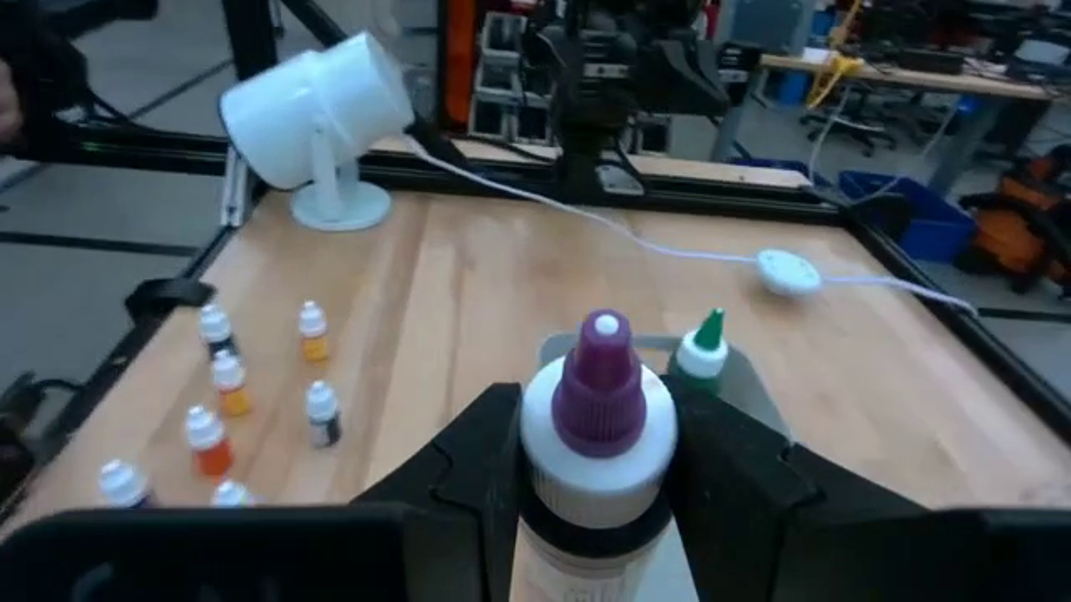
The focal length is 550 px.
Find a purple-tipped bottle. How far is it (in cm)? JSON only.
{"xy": [599, 407], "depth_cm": 8.1}
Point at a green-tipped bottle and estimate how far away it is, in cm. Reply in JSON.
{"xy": [696, 362], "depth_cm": 31.9}
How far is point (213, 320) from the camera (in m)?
0.377
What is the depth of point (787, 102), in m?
3.497
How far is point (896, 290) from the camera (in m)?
0.595
